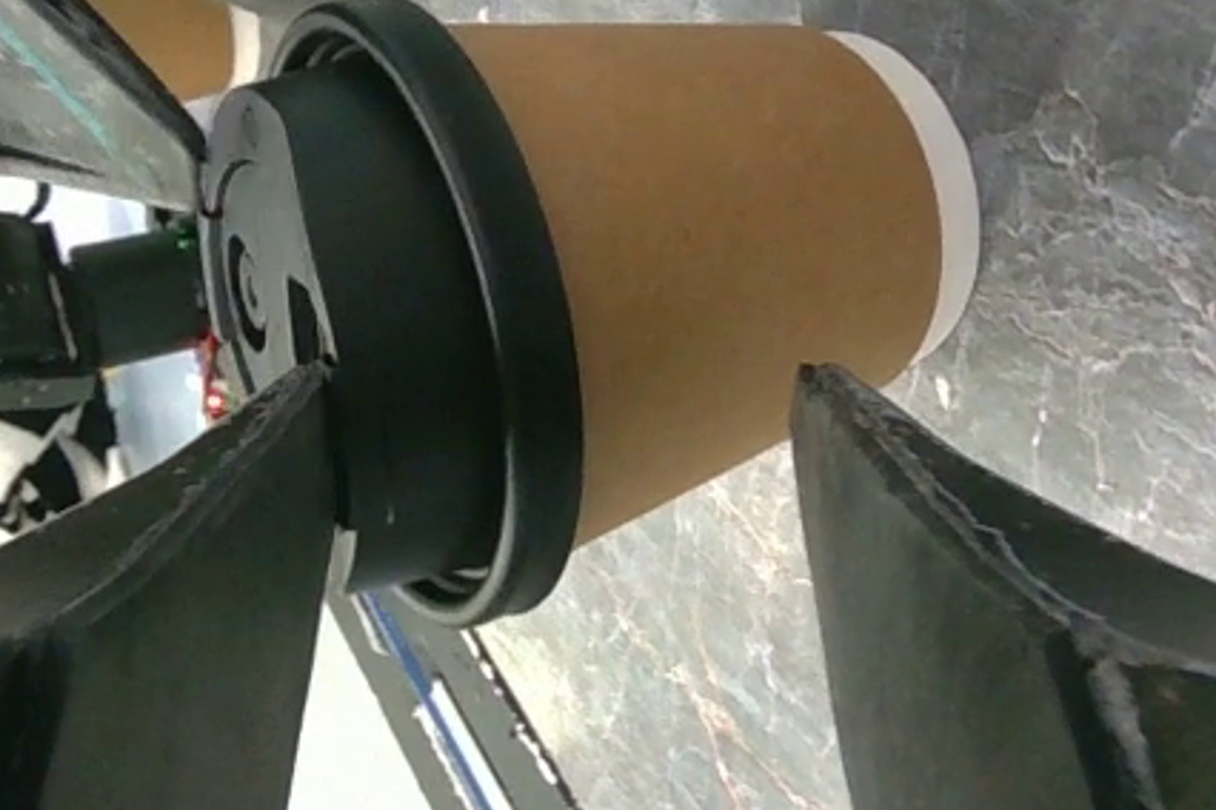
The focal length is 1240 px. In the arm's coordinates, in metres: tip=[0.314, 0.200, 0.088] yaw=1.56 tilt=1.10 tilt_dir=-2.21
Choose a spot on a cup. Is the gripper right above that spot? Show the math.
Cup: at (749, 161)
Where the gripper would land: (566, 388)
Error right in the picture: about -0.008 m (measured parallel to the ground, though from here the point appears right of the landing spot)
Error up in the picture: about 0.022 m
Picture right, in the arm's axes = (cos(yaw), sin(yaw)) = (cos(1.56), sin(1.56)) = (0.011, 1.000)
Picture up, in the arm's axes = (-sin(yaw), cos(yaw)) = (-1.000, 0.011)
Move = error right * picture right + error up * picture up = -0.008 * (0.011, 1.000) + 0.022 * (-1.000, 0.011) = (-0.022, -0.008) m
Target = tip + move = (0.314, 0.200) + (-0.022, -0.008) = (0.292, 0.192) m
Distance to move = sqrt((-0.022)^2 + (-0.008)^2) = 0.023 m
Lined up (within 0.02 m)? 0.023 >= 0.02, so no
